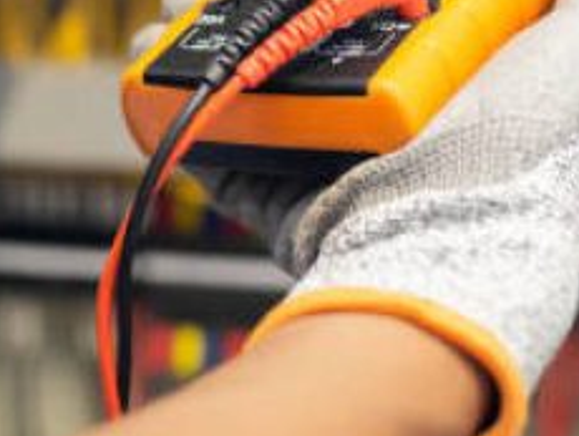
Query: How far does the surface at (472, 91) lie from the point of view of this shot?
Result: 32.0 inches
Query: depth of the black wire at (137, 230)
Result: 30.1 inches
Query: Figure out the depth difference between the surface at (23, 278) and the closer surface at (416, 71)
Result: 23.2 inches
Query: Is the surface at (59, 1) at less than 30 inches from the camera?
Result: nope
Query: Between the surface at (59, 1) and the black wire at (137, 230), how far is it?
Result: 25.9 inches
